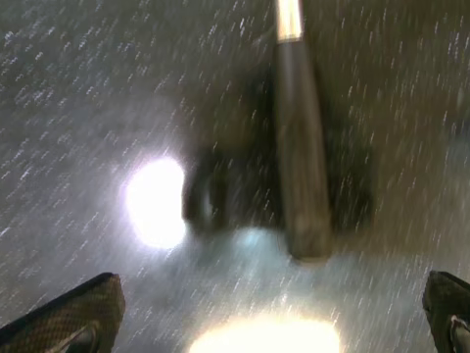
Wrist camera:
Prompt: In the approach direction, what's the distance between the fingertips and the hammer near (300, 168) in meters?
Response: 0.03

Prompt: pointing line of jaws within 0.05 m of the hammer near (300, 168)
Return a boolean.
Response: True

